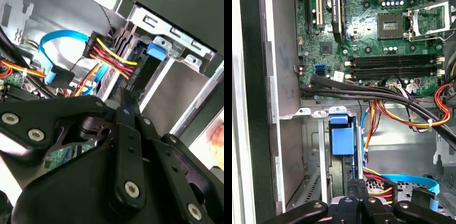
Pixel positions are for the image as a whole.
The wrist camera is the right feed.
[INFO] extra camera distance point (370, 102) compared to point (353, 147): 3.0 inches
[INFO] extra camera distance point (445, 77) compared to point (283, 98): 1.6 inches
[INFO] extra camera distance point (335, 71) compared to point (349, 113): 2.6 inches
